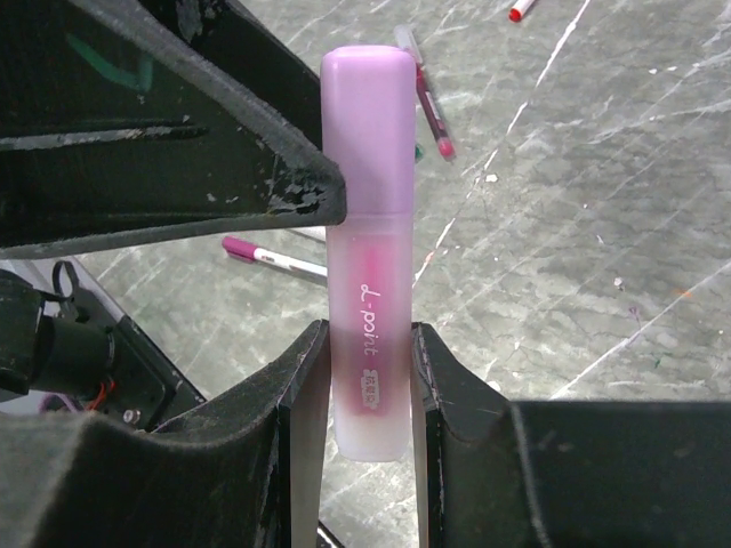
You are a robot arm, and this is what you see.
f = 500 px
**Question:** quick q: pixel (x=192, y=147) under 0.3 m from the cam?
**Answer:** yes

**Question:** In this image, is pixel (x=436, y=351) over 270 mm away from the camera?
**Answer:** no

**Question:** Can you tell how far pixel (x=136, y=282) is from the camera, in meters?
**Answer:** Somewhere near 0.499 m.

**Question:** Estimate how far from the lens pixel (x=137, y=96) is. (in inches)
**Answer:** Estimated at 4.1 in.

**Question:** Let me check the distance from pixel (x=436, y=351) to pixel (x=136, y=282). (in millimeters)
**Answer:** My estimate is 455 mm.

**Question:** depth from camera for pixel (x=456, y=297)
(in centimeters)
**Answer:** It's about 32.4 cm away.

